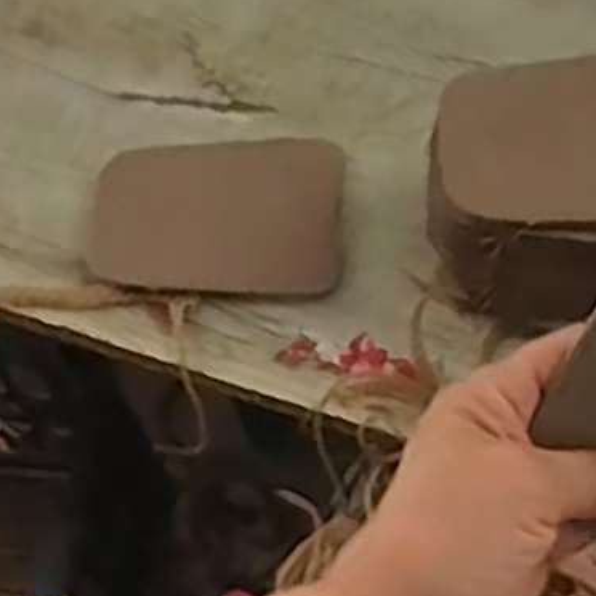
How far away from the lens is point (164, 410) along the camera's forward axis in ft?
3.617

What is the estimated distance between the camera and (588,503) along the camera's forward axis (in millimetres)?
327

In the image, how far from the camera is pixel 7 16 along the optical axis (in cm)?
64.7

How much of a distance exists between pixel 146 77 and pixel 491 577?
37.8 cm

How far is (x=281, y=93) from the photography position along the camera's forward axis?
0.593 m

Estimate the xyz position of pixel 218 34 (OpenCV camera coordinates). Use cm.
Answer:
(-3.9, -13.6, 62.1)

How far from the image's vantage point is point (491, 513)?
30.2 centimetres

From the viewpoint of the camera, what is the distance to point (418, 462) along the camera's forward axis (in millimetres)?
327

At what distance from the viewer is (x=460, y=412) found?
13.21 inches

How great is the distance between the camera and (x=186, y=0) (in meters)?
0.639

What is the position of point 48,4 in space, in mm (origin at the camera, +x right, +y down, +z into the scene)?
(-131, -156, 650)

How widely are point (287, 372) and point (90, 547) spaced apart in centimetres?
22.4

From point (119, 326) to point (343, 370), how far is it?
0.343ft

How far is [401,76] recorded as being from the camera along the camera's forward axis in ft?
1.950

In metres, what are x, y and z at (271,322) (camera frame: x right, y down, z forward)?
(-0.011, 0.012, 0.521)
